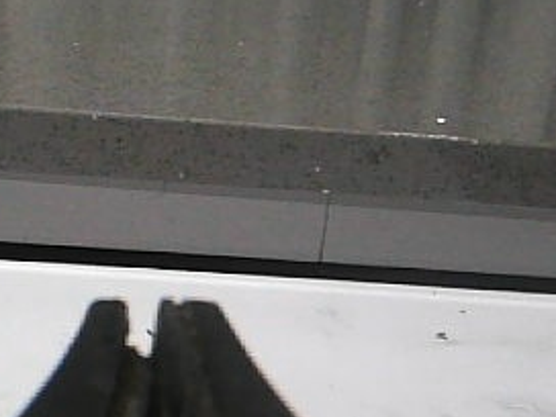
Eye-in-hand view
In this image, the depth of point (393, 407) is roughly 19.6 inches.
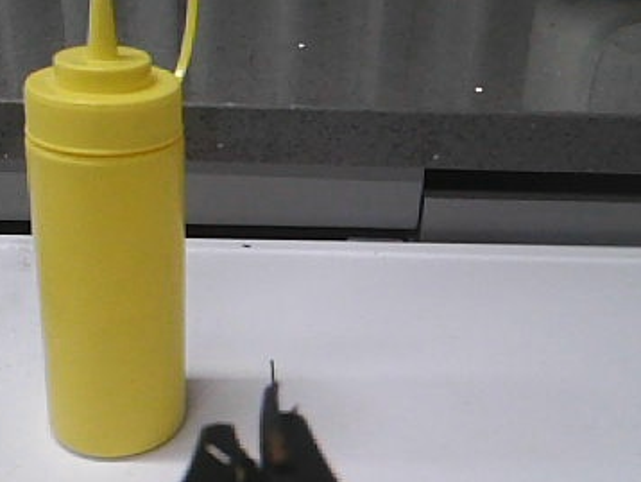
In this image, the depth of point (265, 337) is roughly 19.2 inches.
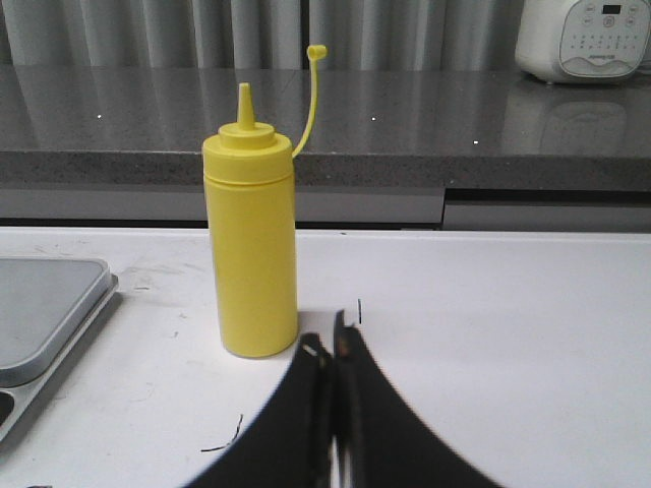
In this image, the depth of point (131, 334) is roughly 16.5 inches.
